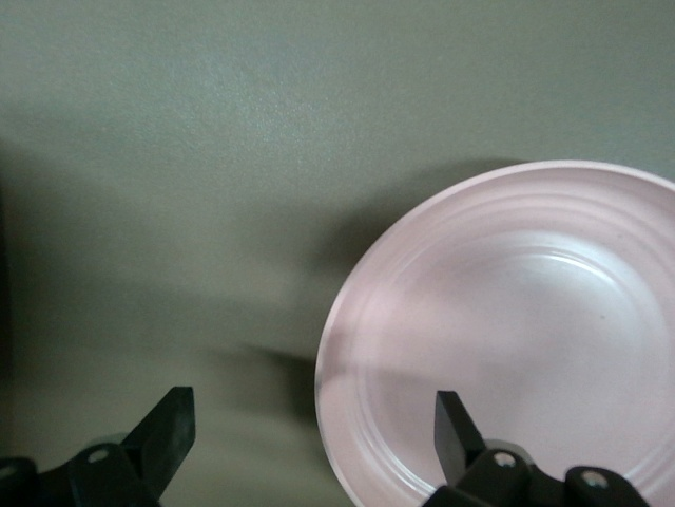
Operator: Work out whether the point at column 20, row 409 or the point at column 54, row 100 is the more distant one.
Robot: point at column 20, row 409
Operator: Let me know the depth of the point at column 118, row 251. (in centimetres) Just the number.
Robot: 19.8
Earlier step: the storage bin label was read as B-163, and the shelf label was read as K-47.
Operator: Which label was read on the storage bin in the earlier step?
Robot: The storage bin label was B-163.
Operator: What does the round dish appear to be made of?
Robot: Smooth, shiny plastic or ceramic
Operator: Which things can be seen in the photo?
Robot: A pink plate, black gripper fingers and a plain grey-green surface
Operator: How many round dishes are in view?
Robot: There is one round dish in view.
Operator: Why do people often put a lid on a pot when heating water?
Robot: A lid keeps the heat in, so the water boils sooner.
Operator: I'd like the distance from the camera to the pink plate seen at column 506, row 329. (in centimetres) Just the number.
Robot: 19.5
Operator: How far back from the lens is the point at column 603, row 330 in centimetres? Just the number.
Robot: 19.3
